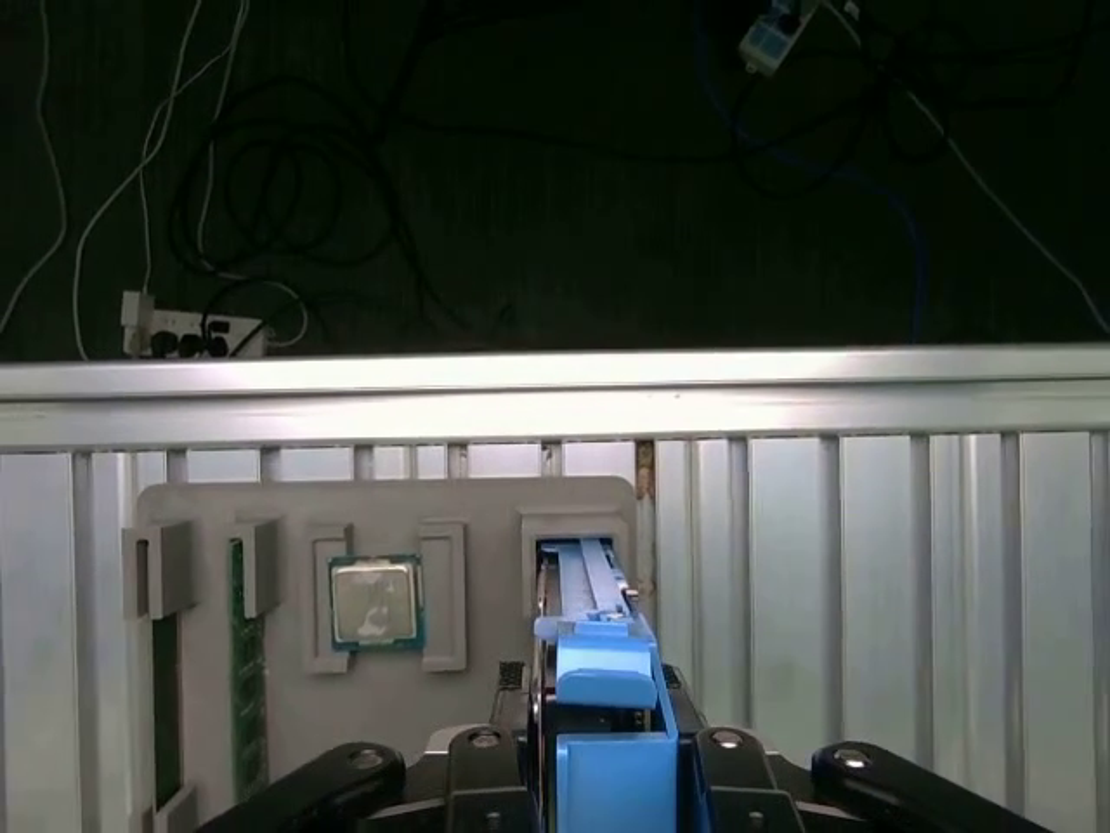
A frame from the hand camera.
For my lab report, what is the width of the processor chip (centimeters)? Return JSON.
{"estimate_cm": 3.7}
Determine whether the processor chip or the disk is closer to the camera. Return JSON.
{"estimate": "disk"}
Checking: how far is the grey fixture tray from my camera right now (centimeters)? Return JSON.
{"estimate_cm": 28.2}
